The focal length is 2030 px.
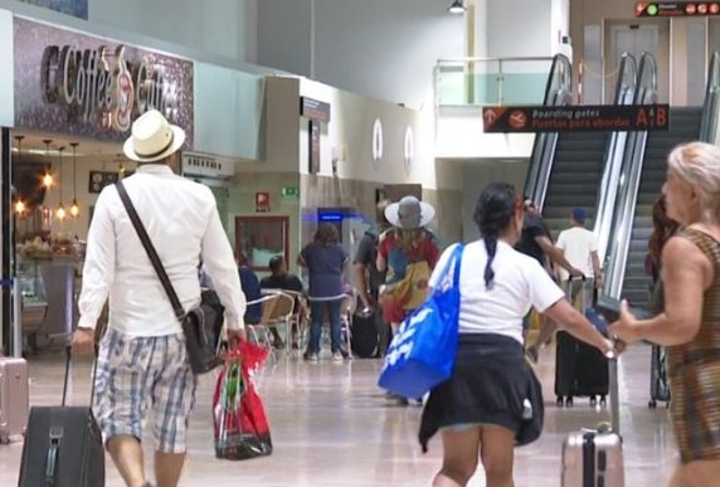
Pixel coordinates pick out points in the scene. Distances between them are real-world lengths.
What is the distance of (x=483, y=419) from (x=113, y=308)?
158 centimetres

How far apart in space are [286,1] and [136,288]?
26.9 metres

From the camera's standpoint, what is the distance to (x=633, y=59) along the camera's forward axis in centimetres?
3472

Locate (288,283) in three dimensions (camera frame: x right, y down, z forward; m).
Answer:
(-0.83, 0.47, 23.61)

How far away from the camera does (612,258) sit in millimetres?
26598

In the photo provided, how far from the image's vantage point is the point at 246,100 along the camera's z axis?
28.4 meters

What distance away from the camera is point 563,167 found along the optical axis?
3076 cm

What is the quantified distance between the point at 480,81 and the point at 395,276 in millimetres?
20311

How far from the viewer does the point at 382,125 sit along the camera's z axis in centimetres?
3302

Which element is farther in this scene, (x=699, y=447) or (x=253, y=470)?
(x=253, y=470)

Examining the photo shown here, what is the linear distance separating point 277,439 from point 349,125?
1910cm

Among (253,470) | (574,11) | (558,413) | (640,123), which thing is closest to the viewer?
(253,470)

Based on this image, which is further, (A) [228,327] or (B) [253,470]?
(B) [253,470]

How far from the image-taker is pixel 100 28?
25.2m

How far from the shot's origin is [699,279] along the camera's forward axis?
17.9ft

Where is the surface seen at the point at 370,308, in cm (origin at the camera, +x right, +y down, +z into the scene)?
(9, 55, 1718)

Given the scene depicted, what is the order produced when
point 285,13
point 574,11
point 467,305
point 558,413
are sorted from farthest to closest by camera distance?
point 574,11 > point 285,13 > point 558,413 > point 467,305

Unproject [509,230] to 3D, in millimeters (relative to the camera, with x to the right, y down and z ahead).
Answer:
(530, -45, 7216)

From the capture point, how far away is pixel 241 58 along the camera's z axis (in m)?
33.3

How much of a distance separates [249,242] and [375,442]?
54.8 ft

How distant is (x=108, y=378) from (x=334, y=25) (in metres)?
27.9

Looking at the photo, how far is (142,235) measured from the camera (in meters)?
7.66
